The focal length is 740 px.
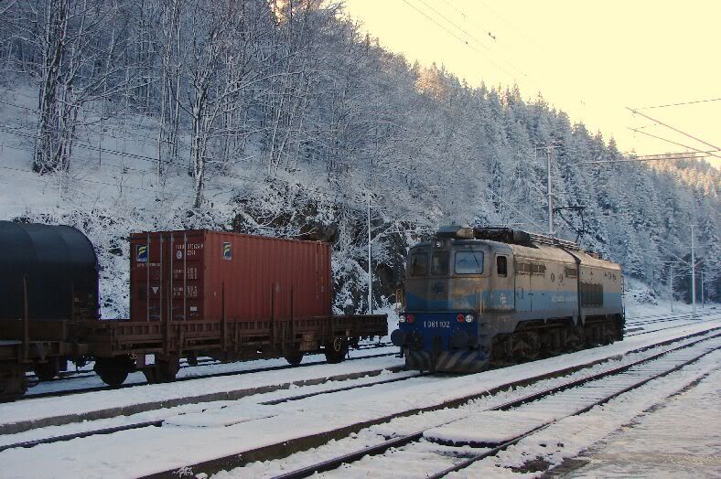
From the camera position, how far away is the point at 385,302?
4538cm

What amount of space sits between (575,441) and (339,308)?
101 ft

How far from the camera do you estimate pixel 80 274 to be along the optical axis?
17391 millimetres

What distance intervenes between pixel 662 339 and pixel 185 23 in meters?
30.4

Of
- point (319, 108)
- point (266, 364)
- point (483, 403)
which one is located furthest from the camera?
point (319, 108)

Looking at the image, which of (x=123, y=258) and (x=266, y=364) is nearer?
(x=266, y=364)

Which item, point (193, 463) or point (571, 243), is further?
point (571, 243)

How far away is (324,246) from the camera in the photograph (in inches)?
876

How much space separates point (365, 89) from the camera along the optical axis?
45219 millimetres

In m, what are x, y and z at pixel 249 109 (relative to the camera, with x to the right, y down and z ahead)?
(-7.22, -8.47, 48.34)

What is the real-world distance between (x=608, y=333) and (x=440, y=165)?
24655mm

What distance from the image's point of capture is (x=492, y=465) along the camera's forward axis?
8430 mm

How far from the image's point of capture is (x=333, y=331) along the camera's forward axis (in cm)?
2142

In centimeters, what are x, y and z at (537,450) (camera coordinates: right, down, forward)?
(218, 260, 917)

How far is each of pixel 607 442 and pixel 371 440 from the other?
3.13 metres

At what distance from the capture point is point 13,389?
551 inches

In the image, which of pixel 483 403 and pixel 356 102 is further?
pixel 356 102

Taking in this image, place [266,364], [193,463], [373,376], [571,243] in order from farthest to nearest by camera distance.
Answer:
[571,243]
[266,364]
[373,376]
[193,463]

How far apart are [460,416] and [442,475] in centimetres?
402

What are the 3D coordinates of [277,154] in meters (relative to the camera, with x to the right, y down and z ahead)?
(-4.59, -4.69, 41.25)

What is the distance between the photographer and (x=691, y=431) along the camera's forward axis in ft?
35.0

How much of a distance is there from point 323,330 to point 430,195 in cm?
3150

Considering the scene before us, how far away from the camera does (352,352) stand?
26.8 metres
